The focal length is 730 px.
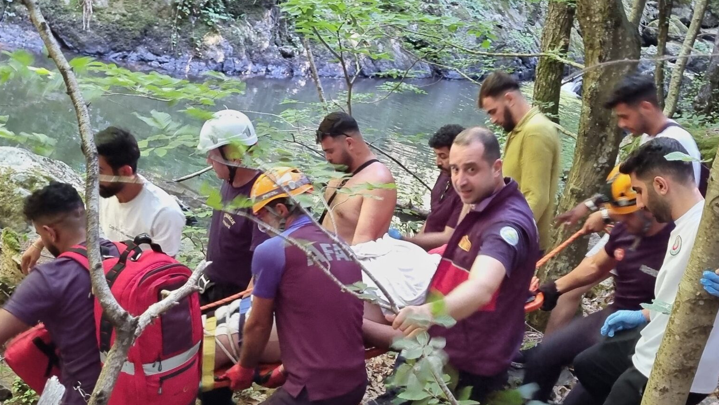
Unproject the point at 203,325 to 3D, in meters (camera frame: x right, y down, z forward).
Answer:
(-0.75, 0.59, 3.45)

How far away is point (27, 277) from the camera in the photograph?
2560mm

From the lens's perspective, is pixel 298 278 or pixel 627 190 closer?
pixel 298 278

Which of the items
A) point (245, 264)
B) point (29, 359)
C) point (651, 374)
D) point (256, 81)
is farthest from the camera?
point (256, 81)

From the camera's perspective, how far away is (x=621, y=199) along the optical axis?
3420 mm

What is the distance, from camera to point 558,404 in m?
4.05

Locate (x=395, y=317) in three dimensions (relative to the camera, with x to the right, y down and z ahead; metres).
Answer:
(0.11, 0.35, 2.21)

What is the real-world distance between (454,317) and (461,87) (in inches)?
1039

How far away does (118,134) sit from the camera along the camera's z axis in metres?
3.35

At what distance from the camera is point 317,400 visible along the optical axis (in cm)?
290

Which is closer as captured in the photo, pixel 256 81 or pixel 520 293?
pixel 520 293

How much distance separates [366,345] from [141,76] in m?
1.66

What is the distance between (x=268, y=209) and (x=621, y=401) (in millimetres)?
1544

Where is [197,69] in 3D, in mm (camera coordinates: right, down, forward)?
(-4909, -3996, 22060)

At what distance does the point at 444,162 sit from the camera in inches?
182

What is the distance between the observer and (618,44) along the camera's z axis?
465cm

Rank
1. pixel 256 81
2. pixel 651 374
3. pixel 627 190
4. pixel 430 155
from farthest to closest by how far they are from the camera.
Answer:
1. pixel 256 81
2. pixel 430 155
3. pixel 627 190
4. pixel 651 374

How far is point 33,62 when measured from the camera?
2.09m

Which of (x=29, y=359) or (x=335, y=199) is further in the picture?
(x=335, y=199)

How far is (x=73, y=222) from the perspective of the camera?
9.33 feet

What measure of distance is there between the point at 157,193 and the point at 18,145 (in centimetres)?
556

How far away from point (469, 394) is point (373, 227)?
68.4 inches

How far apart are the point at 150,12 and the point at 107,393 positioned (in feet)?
70.9
